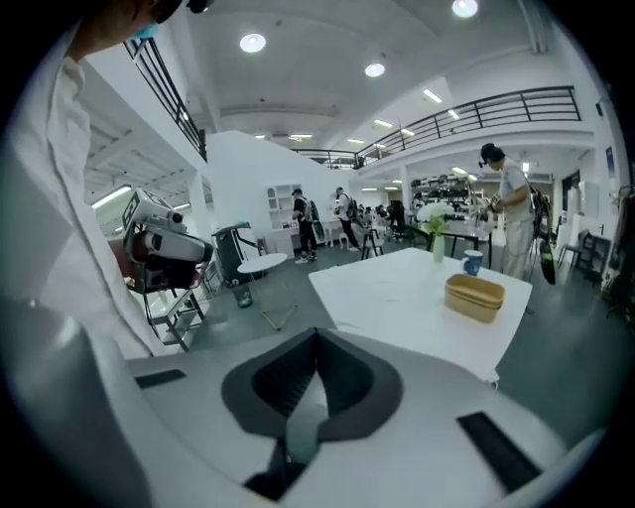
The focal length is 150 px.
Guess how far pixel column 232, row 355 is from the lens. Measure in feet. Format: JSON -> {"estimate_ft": 3.6}
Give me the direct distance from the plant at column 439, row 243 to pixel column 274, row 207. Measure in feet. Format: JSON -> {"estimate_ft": 12.0}
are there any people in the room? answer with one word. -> yes
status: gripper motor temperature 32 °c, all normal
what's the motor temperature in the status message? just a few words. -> 32 °c
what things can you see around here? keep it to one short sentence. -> there are white tables, a tan basket, a blue cup, a vase with flowers, some people and a railing up above.
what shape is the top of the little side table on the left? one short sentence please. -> its top is round.
